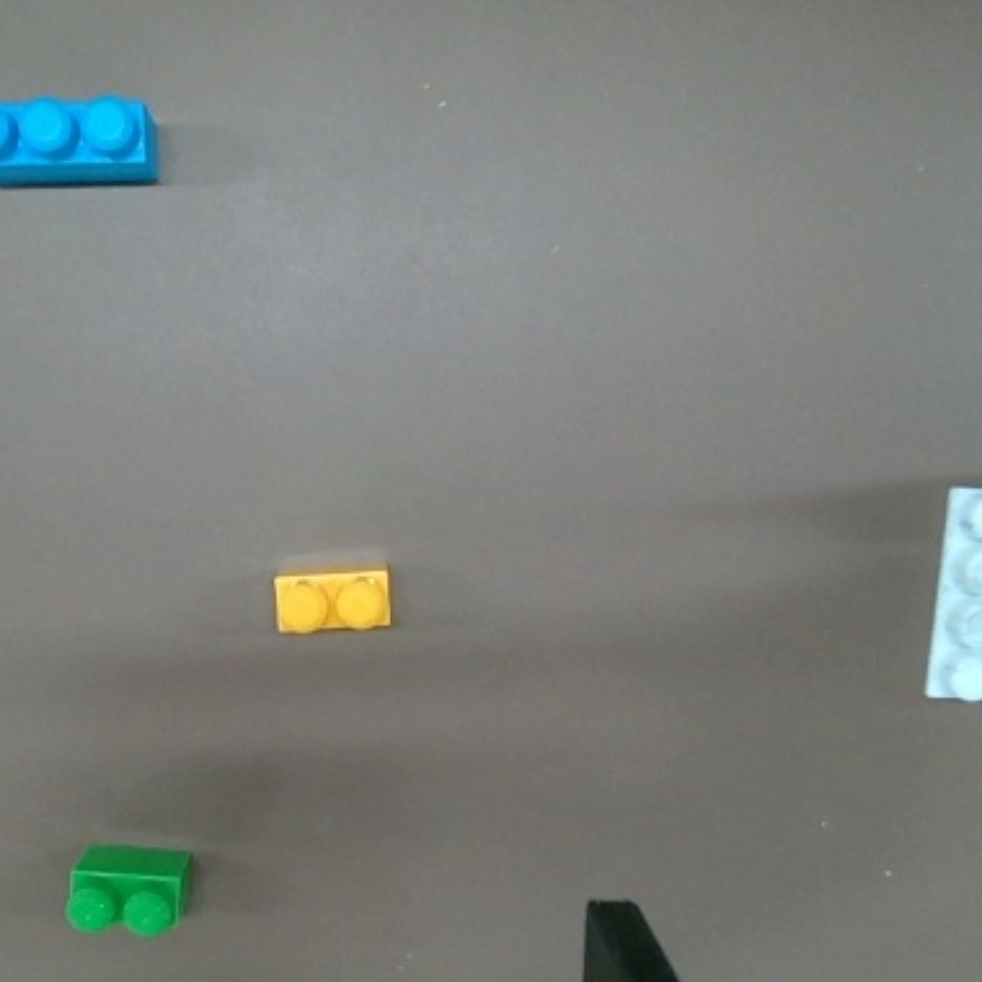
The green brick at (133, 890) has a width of 67 mm.
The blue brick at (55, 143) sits 508 mm from the camera.
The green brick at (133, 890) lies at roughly 562 mm from the camera.
